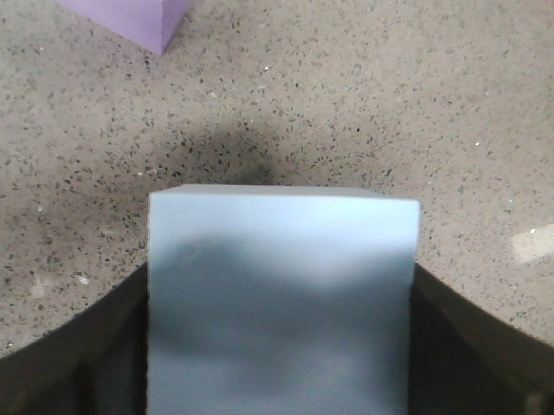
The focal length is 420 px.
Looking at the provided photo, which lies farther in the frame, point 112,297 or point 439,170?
point 439,170

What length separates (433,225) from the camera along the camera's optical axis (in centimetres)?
26.5

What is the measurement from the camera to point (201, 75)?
0.233 metres

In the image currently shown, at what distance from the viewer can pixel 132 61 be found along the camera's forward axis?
223 mm

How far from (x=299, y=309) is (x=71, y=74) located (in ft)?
0.593

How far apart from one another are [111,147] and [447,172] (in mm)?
201

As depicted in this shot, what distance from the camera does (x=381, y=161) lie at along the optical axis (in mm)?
259

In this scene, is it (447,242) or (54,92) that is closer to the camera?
(54,92)

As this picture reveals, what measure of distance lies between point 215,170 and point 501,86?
0.665 feet

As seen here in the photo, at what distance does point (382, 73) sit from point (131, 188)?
164 mm

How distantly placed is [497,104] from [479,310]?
24.2 centimetres

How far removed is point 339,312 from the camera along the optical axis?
0.325 ft

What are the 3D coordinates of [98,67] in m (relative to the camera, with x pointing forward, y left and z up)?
(0.219, 0.092, 0.062)

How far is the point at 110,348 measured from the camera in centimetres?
7.6

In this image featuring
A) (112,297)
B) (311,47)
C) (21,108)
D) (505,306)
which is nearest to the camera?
(112,297)

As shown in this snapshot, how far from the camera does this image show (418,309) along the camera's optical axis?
96mm

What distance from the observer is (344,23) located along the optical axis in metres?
0.260

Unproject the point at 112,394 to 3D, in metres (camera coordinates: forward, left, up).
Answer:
(0.078, 0.030, -0.038)

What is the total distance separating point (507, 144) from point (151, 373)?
10.71 inches

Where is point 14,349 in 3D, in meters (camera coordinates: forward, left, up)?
(0.198, 0.122, -0.075)

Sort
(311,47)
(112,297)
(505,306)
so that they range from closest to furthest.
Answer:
1. (112,297)
2. (311,47)
3. (505,306)

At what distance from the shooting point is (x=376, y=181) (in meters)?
0.257

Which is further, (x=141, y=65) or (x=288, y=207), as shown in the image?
(x=141, y=65)
